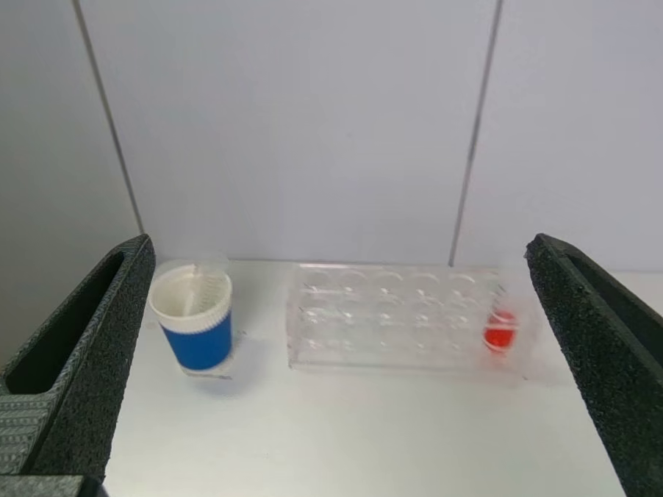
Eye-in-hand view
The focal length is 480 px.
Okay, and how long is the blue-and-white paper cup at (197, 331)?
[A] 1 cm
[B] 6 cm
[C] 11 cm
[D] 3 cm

[C] 11 cm

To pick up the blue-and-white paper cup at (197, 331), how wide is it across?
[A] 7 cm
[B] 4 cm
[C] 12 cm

[A] 7 cm

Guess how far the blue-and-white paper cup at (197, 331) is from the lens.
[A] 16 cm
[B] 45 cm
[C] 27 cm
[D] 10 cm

[B] 45 cm

